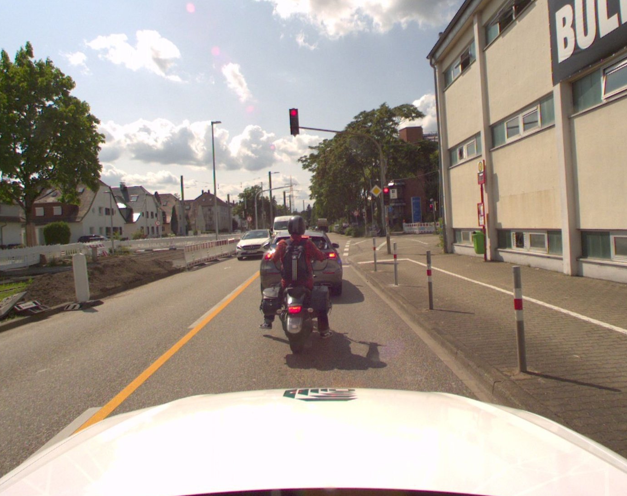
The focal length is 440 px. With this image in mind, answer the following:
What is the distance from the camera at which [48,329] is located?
7495 mm

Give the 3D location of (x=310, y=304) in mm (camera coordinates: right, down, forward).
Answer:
(-45, 670, 5435)

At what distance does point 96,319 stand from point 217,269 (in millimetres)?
9594

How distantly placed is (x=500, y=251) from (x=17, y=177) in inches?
985

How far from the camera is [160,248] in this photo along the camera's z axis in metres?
40.3

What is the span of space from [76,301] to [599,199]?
11.5m

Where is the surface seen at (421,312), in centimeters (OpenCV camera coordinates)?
(171, 100, 707)

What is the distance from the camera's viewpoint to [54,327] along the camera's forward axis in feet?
25.7

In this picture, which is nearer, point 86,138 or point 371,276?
point 371,276

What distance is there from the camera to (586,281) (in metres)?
8.80

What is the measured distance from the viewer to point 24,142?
23.0 metres

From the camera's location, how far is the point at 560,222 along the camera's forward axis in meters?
10.2

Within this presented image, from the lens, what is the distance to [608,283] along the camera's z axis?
8422mm

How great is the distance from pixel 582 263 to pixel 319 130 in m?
12.7

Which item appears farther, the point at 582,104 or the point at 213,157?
the point at 213,157

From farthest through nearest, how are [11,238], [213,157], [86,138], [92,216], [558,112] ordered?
[92,216] > [11,238] > [213,157] > [86,138] > [558,112]

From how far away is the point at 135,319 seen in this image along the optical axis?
7.82 meters

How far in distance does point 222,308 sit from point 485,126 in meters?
10.3

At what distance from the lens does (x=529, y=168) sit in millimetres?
11474

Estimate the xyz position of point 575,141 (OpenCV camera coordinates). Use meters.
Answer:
(5.68, -2.30, 9.41)

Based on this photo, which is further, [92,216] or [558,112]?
[92,216]

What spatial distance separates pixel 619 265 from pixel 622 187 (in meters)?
1.46

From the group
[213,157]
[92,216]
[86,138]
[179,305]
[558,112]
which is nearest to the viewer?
[179,305]
